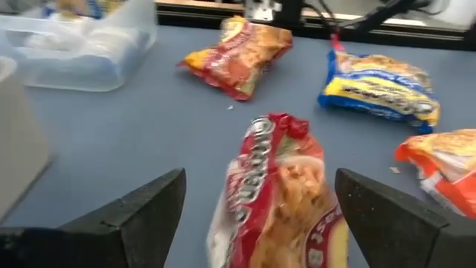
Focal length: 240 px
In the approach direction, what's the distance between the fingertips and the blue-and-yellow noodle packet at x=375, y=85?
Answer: 18.0 cm.
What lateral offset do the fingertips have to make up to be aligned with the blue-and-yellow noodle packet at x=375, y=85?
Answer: Right 14.4 cm.
